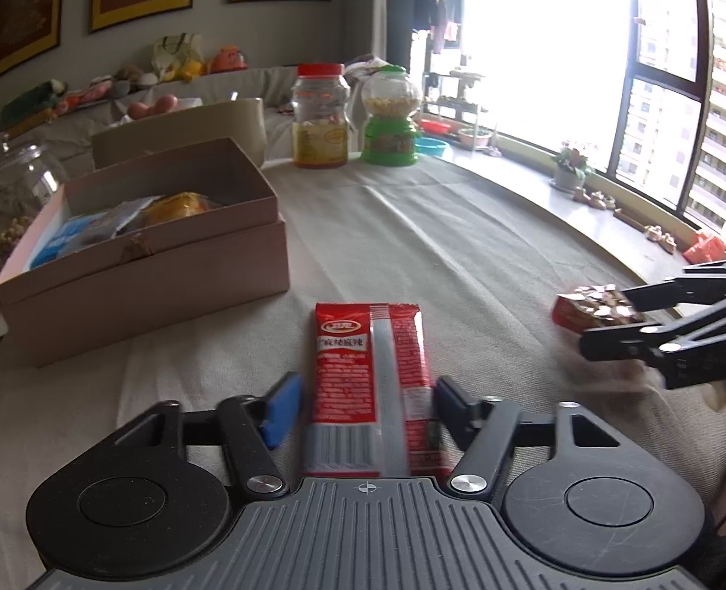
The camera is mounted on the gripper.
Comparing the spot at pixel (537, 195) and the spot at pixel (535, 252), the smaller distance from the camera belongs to the spot at pixel (535, 252).
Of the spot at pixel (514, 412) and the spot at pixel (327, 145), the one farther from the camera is the spot at pixel (327, 145).
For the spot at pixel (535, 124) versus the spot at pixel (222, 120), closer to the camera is the spot at pixel (222, 120).
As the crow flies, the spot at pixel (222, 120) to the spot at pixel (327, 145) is 6 inches.
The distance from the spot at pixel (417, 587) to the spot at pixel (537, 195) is 100 inches.
